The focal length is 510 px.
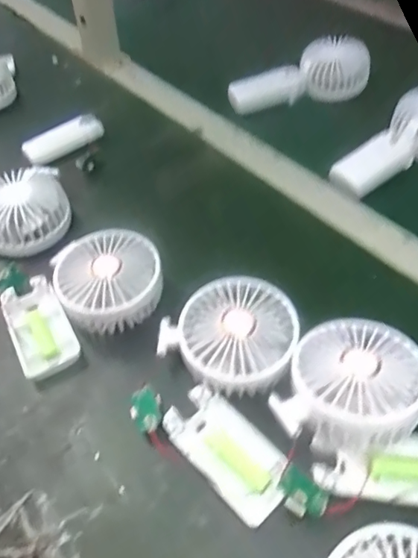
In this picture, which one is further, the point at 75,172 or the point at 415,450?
the point at 75,172

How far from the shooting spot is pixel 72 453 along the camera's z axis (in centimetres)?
36.7

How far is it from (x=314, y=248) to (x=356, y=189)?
0.081 metres

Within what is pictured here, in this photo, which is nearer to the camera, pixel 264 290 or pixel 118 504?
pixel 118 504

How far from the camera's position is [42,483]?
35.5cm

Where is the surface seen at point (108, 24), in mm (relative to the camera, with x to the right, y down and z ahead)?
(-141, -356, 697)

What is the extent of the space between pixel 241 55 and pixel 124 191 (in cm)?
52.8

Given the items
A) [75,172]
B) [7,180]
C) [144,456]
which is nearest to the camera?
[144,456]

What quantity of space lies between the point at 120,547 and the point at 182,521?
0.042 metres

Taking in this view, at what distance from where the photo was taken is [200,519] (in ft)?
1.105

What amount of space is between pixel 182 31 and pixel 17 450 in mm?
807

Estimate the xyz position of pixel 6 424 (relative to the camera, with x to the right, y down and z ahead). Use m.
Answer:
(-0.152, 0.108, 0.385)

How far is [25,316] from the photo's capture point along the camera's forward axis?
0.436 m

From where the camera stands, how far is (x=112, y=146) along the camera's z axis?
578mm

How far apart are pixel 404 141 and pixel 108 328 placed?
370 millimetres

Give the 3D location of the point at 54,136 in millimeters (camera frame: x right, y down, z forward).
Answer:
(-181, -165, 584)

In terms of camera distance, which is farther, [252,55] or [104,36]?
[252,55]

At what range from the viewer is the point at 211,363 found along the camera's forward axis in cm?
36.1

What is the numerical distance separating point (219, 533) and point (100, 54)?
0.654 m

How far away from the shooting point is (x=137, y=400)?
14.48 inches

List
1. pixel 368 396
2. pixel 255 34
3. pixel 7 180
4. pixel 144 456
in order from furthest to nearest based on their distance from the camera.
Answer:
1. pixel 255 34
2. pixel 7 180
3. pixel 144 456
4. pixel 368 396

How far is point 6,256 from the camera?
1.589ft

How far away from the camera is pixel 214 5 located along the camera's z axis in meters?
0.902
